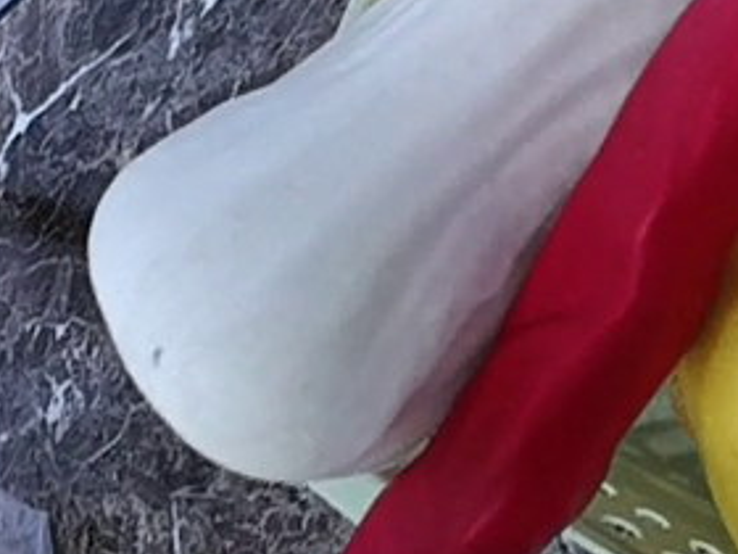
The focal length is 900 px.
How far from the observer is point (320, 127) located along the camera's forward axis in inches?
3.86

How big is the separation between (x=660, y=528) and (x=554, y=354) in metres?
0.10

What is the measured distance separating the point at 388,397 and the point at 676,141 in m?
0.04

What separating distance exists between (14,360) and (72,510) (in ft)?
0.30

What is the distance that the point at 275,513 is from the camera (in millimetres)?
291

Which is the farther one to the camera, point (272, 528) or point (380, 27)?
point (272, 528)

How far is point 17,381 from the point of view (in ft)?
1.37

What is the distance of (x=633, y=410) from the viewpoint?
99 millimetres

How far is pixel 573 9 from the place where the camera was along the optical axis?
3.77 inches

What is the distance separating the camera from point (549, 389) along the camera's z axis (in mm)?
98

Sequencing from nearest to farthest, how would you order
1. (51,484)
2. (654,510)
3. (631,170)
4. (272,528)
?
(631,170)
(654,510)
(272,528)
(51,484)

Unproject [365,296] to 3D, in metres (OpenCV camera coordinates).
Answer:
(0.000, 0.002, 0.098)

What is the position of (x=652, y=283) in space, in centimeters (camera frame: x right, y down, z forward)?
(2.9, 0.1, 9.0)

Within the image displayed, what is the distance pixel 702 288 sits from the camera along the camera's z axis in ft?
0.30

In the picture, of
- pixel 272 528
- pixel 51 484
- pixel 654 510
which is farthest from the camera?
pixel 51 484

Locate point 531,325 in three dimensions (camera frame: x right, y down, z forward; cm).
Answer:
(1.8, 0.5, 10.1)

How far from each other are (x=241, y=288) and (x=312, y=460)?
0.075ft

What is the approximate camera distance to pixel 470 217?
100mm

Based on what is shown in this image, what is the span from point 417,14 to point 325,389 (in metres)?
0.04

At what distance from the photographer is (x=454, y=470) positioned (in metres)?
0.10

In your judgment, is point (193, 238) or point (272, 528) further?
point (272, 528)

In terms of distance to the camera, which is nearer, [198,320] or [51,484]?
[198,320]
